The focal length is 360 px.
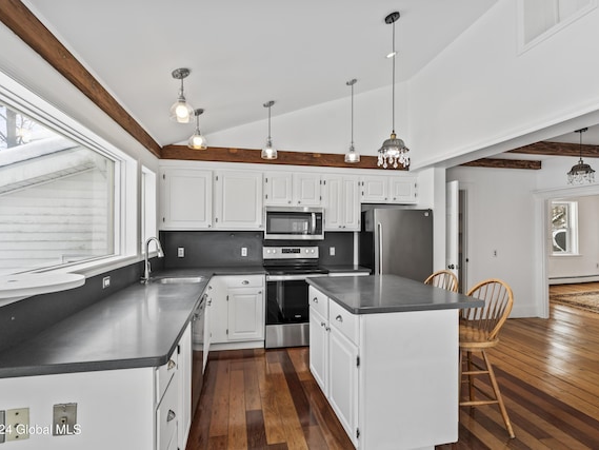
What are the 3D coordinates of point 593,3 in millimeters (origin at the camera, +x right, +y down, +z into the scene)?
(1786, -1343, 2114)

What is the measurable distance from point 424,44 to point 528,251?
377 centimetres

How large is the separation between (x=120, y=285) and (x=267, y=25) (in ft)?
7.10

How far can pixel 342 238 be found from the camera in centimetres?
482

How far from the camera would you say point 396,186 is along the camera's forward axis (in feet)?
15.2

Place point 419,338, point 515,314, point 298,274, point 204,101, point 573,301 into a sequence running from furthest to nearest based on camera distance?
1. point 573,301
2. point 515,314
3. point 298,274
4. point 204,101
5. point 419,338

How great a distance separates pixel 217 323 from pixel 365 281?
1.82 meters

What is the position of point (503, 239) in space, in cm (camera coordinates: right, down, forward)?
(315, 23, 541)

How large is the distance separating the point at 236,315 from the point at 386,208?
225 centimetres

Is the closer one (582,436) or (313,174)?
(582,436)

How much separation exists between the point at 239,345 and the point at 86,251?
1.98 meters

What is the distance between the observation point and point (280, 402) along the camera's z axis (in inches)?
109

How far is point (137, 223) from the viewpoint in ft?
10.5

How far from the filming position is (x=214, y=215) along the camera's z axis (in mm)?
4241

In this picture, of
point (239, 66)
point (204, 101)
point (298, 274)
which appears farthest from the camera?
point (298, 274)

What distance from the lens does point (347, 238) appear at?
190 inches

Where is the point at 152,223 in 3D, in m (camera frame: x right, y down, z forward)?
(-1.59, -0.01, 3.92)

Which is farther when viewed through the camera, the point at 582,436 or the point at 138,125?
the point at 138,125

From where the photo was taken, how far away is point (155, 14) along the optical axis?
180cm

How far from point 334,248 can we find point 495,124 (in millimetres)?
2454

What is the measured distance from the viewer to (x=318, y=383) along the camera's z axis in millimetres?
2941

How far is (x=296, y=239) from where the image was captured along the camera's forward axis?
177 inches

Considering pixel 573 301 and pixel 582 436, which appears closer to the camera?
pixel 582 436
